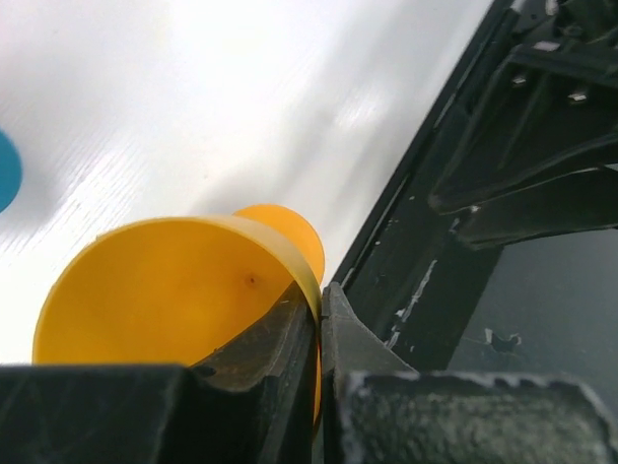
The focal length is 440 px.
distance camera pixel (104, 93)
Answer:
about 32.6 centimeters
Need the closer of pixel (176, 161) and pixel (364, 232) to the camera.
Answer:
pixel (176, 161)
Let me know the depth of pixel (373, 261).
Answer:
about 40.1 centimeters
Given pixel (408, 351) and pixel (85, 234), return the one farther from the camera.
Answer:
pixel (408, 351)
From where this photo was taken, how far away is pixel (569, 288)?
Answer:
about 49.5 centimeters
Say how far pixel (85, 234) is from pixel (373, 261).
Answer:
about 23.4 centimeters
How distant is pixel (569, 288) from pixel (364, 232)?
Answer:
about 28.0 centimeters
